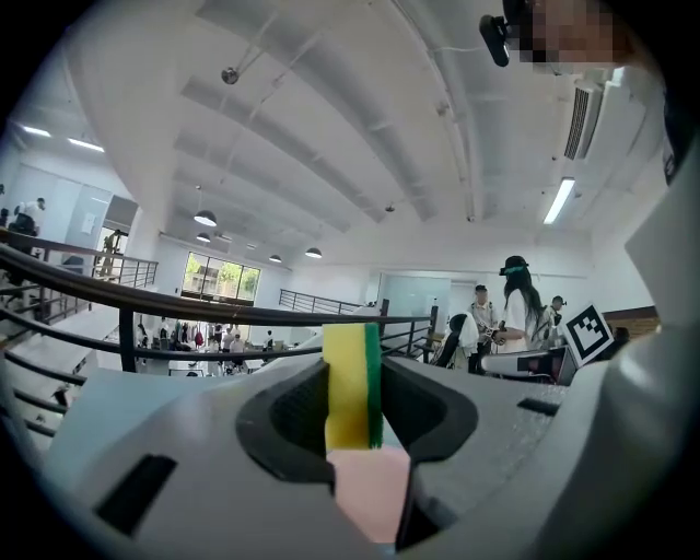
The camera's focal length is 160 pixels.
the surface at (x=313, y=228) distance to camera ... 571 cm
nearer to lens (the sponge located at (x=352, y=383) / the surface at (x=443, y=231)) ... The sponge located at (x=352, y=383)
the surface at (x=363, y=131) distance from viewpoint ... 207 cm
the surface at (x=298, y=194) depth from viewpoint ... 419 cm
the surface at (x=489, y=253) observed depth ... 320 cm
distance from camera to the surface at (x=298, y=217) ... 506 cm
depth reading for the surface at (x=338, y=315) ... 116 cm
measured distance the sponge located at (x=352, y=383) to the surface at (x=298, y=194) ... 497 cm
